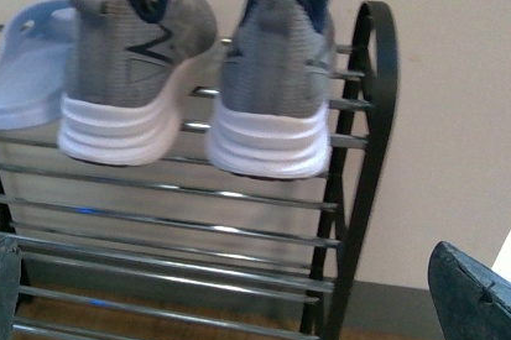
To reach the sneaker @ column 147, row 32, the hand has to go left.
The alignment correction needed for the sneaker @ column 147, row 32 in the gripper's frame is 3.3 centimetres left and 3.1 centimetres down.
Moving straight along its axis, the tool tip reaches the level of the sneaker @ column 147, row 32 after 24.6 centimetres.
